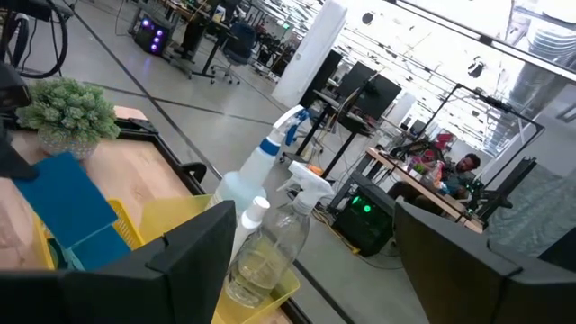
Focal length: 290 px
Q1. how far do I still have to push forward to be even with the blue sponge at 67,201
I need it in cm.
A1. Around 20.5 cm forward.

Q2. The blue sponge at 67,201 left of the gripper? Answer yes or no.
A2. yes

